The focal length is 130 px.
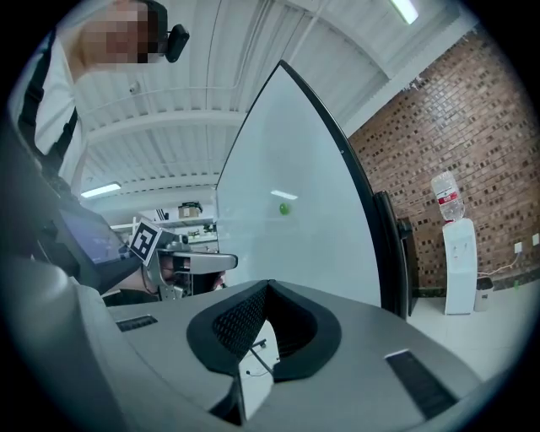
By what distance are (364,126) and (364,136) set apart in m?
0.192

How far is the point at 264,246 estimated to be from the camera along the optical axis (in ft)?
1.670

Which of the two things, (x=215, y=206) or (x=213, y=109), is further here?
(x=213, y=109)

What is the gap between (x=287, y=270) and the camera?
15.42 inches

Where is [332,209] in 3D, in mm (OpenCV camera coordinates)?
(133, -10, 258)

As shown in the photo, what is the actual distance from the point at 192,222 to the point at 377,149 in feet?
13.347

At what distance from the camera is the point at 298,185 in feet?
1.129

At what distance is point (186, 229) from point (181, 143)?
6.569 ft

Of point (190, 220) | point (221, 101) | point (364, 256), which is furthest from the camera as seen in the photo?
point (190, 220)

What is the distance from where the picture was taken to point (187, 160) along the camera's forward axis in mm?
2596

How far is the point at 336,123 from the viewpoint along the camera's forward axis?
0.747 feet

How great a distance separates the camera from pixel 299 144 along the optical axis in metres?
0.328

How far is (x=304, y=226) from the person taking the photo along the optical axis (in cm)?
33.0

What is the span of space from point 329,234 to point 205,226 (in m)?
3.215

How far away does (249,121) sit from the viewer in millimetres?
621

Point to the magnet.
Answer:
(285, 209)

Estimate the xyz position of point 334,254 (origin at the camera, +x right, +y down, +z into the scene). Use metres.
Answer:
(0.139, 0.087, 0.253)

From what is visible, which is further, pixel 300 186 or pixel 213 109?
pixel 213 109
